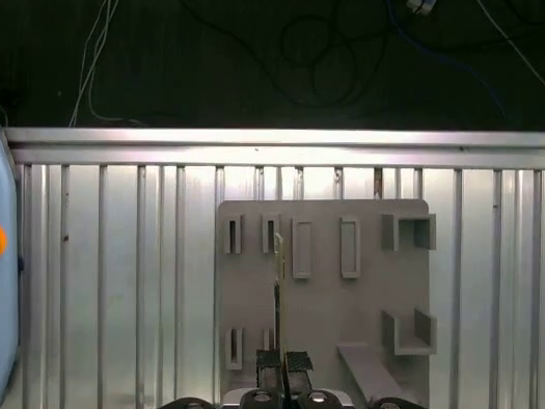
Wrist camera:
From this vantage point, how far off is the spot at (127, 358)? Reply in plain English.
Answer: Around 0.41 m.
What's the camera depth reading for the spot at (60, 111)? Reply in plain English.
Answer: That's 1.24 m.
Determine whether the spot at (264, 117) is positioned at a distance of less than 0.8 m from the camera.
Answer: Nope
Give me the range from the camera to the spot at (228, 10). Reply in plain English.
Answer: About 1.25 m from the camera.
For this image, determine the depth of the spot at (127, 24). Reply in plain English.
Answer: Around 1.25 m.
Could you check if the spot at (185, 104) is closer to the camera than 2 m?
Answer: Yep
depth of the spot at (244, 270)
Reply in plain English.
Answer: About 0.41 m.
